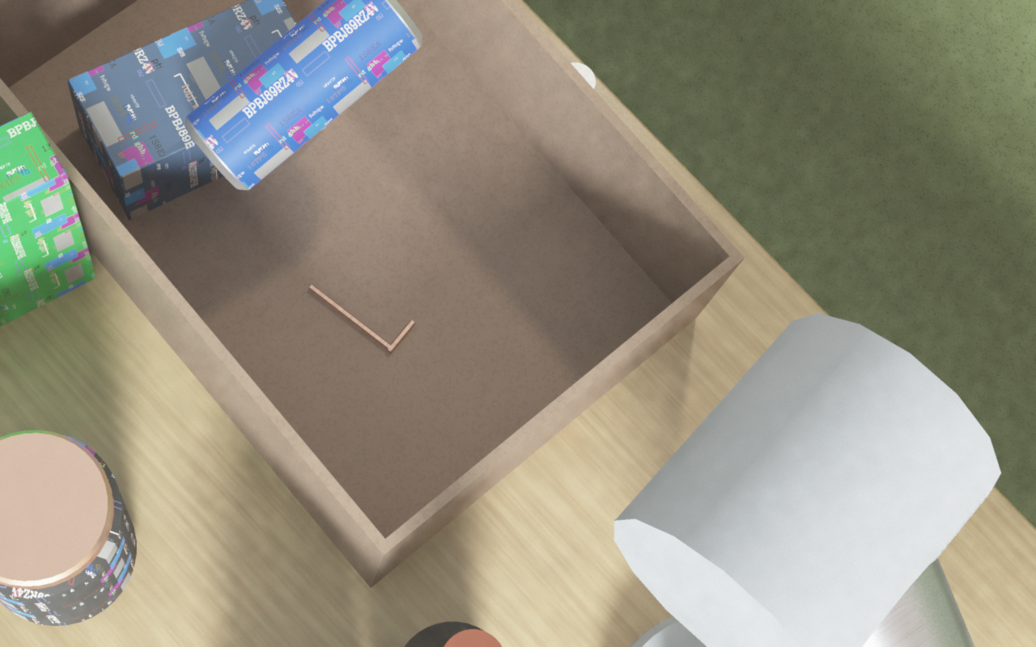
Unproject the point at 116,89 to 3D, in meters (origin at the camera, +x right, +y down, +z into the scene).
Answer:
(-0.228, -0.133, 1.036)

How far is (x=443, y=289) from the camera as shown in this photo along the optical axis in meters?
1.10

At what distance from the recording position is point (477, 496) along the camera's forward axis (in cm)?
105.5

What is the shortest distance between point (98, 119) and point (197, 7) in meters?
0.14

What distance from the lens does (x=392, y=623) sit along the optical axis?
1.05 meters

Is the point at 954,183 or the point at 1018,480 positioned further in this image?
the point at 1018,480

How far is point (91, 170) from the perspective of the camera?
109.6 cm

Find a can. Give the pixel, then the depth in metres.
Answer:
(300, 86), 0.989 metres

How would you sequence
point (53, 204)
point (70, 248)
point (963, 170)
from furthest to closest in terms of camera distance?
point (963, 170) > point (70, 248) > point (53, 204)

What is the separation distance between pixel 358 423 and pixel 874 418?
1.608 ft

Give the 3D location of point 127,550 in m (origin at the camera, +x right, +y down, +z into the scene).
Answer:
(-0.210, 0.122, 0.977)

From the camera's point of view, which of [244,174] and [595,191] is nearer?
[244,174]

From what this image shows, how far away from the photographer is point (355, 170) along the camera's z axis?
1118 mm

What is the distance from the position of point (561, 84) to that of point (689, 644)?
0.33 metres

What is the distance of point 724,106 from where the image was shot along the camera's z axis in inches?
65.55

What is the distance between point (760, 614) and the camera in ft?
2.04

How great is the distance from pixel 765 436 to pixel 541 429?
0.36m

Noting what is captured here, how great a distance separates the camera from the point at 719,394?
1.11 metres
